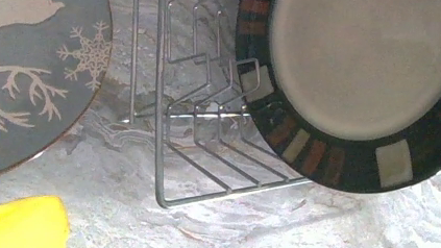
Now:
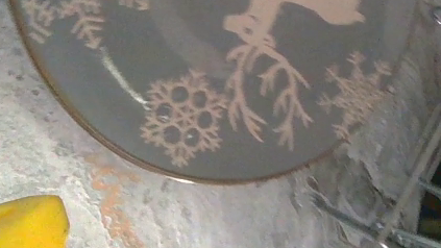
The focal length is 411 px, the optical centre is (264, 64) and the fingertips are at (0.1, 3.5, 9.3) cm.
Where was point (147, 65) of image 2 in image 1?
out of view
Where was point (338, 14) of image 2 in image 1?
[38, 13]
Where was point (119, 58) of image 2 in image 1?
out of view
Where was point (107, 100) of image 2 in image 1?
out of view
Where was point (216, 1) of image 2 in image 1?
out of view
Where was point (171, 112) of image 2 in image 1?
out of view
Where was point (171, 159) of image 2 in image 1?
out of view
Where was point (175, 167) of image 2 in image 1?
out of view
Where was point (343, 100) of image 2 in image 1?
[84, 64]
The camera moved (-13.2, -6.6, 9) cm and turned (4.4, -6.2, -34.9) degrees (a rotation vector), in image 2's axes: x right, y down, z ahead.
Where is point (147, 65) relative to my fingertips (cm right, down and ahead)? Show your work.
Same point in image 1: out of view, so can't triangulate
Estimated depth ≈ 17.6 cm
Right of the camera = (x − centre x) × depth ÷ focal length = (147 − 264) × 17.6 ÷ 411 = -5.0 cm
Down from the camera = (y − centre y) × depth ÷ focal length = (65 − 64) × 17.6 ÷ 411 = 0.0 cm
From the fingertips = (right, down, depth) − fingertips = (-5.0, 0.0, 17.6) − (0.1, 3.5, 9.3) = (-5.1, -3.5, 8.3) cm
Would the fingertips close on that exact spot? no
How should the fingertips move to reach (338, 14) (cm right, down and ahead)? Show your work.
Same point in image 1: (38, 13)
Lens distortion: small
With the camera's turn undone = (38, 13) rotated by (-4.4, 6.2, 34.9) degrees = (149, -55)
Disparity in x = 149 − 338 = -189 px
Pixels from centre = 149 − 264 = -115 px
Depth = (focal length × move right − pixels from centre × move ahead) ÷ disparity = (411 × (-13.2) − (-115) × 9) ÷ (-189) = (-5425.2 − (-1035)) ÷ (-189) = -4390.2 ÷ (-189) = 23.2 cm
Right of the camera = (x − centre x) × depth ÷ focal length = (338 − 264) × 23.2 ÷ 411 = 4.2 cm
Down from the camera = (y − centre y) × depth ÷ focal length = (14 − 64) × 23.2 ÷ 411 = -2.8 cm
From the fingertips = (right, down, depth) − fingertips = (4.2, -2.8, 23.2) − (0.1, 3.5, 9.3) = (4.1, -6.3, 13.9) cm
Would the fingertips close on that exact spot? no
